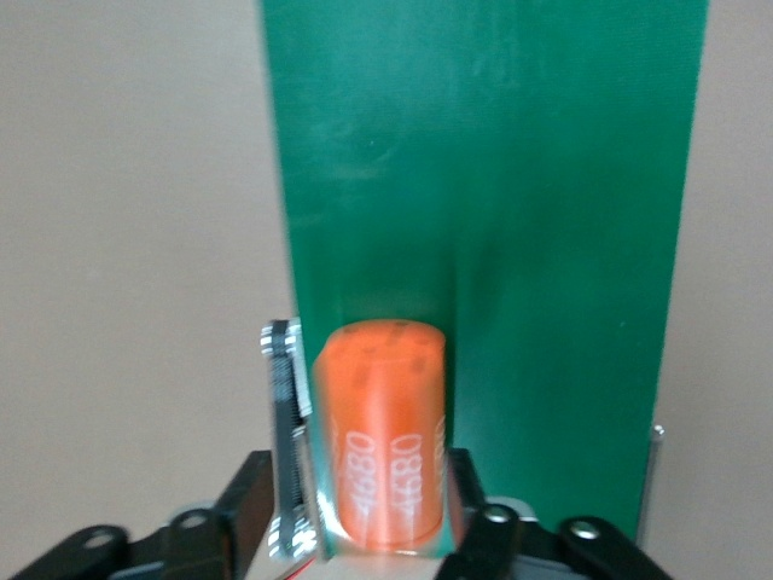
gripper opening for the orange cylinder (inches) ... 1.5
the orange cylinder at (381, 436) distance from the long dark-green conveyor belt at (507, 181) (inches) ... 3.9
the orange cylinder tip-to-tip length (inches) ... 2.9
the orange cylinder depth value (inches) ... 5.3
